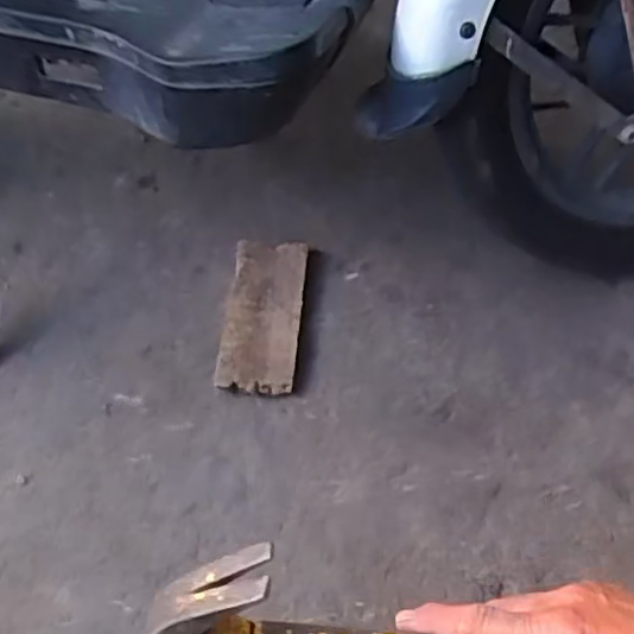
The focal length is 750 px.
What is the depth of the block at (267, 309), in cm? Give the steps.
Edges: (270, 245), (253, 395)
Physical span ~ 13.8 cm
Span in the image = sqrt((270 - 253)**2 + (395 - 245)**2) = 151 px
Distance = focal length * physical span / span in the image = 750 * 13.8 / 151 = 68.5 cm
